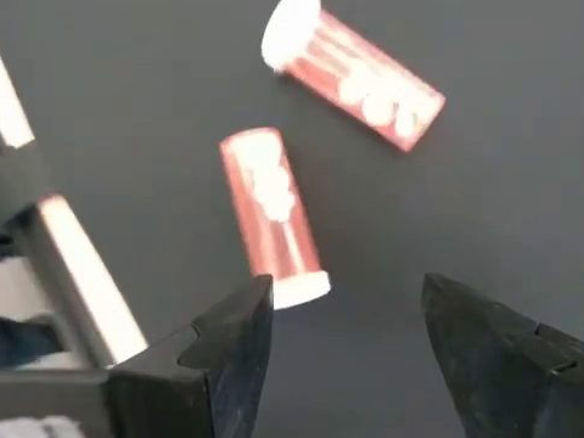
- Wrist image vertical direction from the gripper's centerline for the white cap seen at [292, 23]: up
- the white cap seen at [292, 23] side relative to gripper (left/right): left
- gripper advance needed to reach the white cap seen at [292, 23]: 2.7 inches
